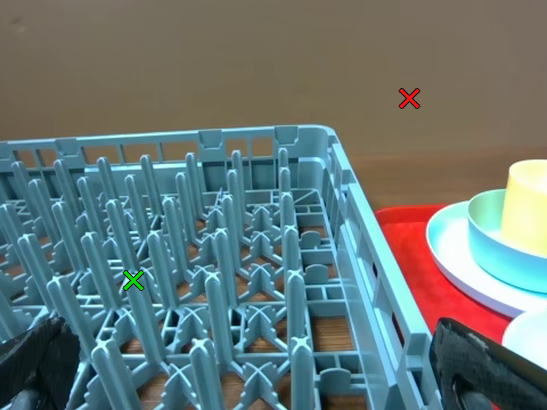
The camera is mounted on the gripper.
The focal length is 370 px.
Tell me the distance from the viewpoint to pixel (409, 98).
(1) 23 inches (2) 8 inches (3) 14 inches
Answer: 1
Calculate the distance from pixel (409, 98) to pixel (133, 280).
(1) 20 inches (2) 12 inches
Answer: 1
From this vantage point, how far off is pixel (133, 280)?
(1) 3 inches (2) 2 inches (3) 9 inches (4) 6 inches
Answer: 3
